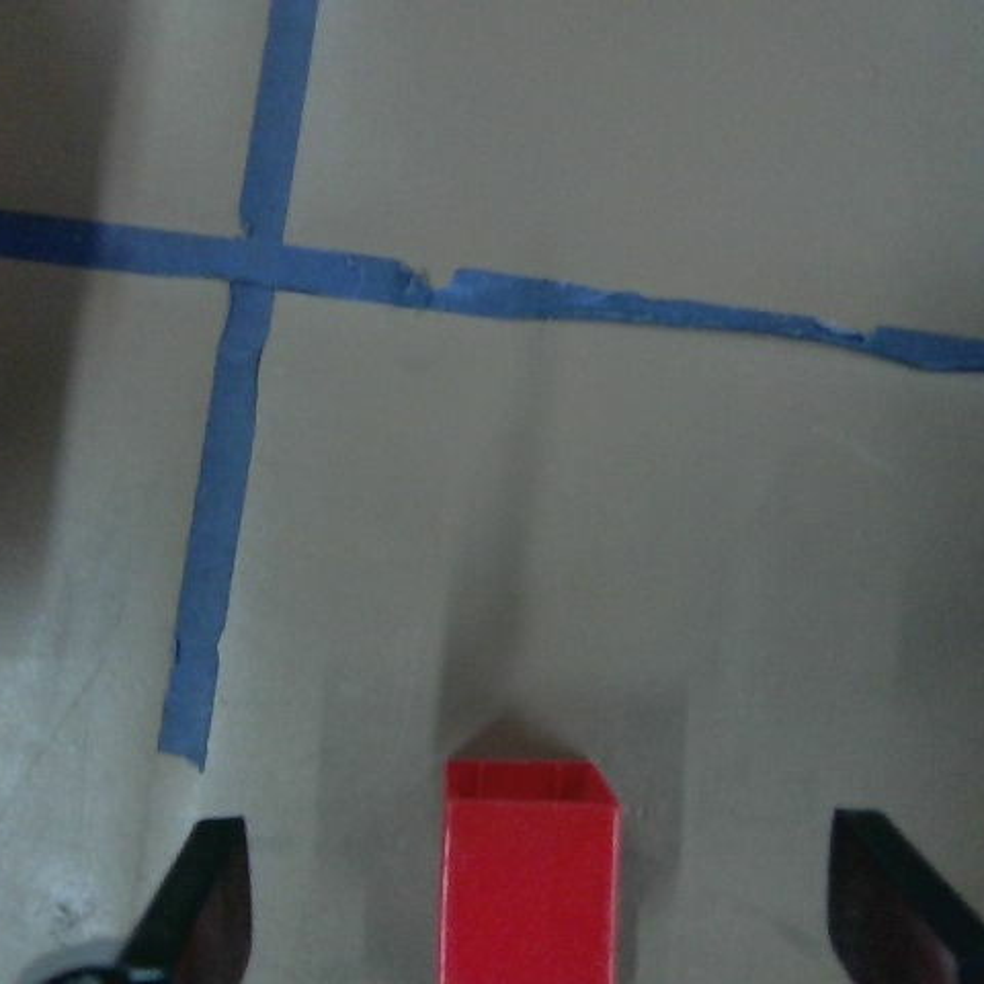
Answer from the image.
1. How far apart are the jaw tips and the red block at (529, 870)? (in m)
Around 0.010 m, I'd say.
